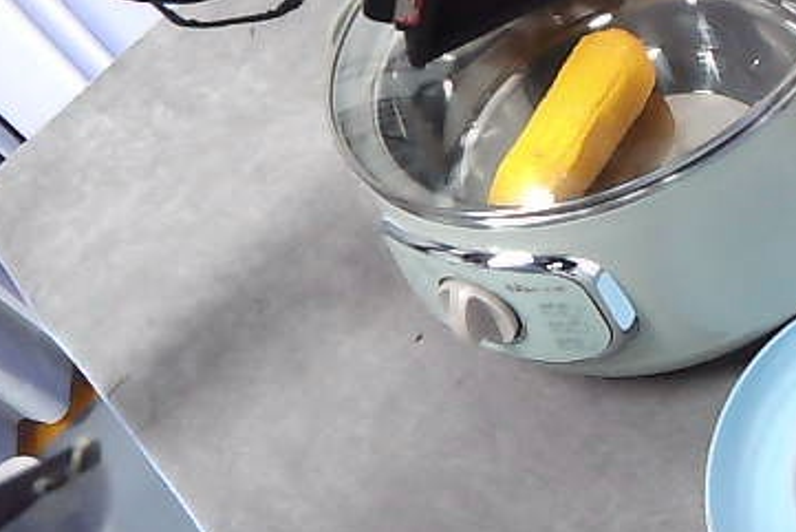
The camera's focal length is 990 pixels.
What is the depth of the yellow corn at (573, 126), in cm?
47.2
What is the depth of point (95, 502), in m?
0.120
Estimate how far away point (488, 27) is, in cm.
42.0
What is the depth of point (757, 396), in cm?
41.6
